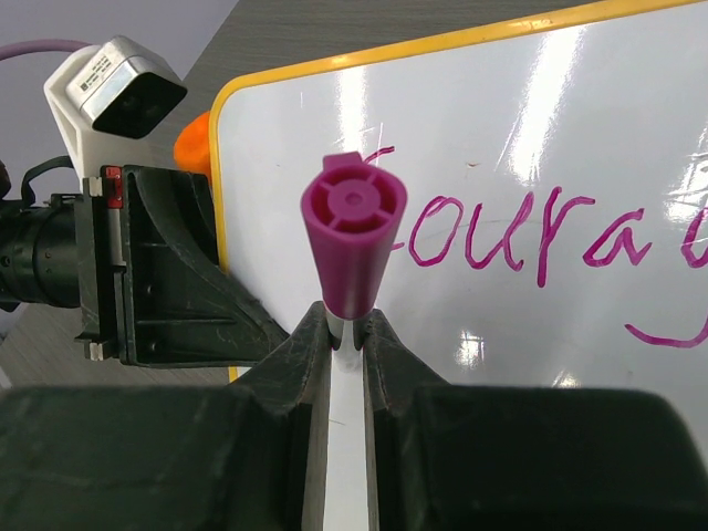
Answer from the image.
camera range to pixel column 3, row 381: 49.1 centimeters
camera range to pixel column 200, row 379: 36.9 centimeters
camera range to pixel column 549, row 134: 15.0 centimeters
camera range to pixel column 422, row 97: 16.9 centimeters
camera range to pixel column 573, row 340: 15.7 centimeters
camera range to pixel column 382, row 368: 8.9 centimeters
